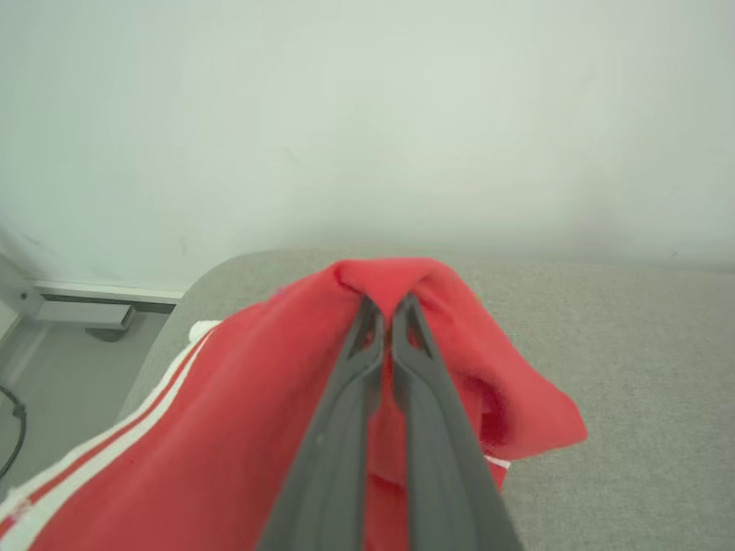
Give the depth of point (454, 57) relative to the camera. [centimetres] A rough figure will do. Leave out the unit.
33

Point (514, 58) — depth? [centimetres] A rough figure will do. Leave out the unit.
32

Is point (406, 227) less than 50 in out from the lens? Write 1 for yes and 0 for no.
1

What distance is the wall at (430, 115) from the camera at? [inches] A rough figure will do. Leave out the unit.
15

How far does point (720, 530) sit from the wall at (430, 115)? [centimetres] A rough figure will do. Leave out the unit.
38

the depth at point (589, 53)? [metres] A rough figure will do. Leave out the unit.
0.31

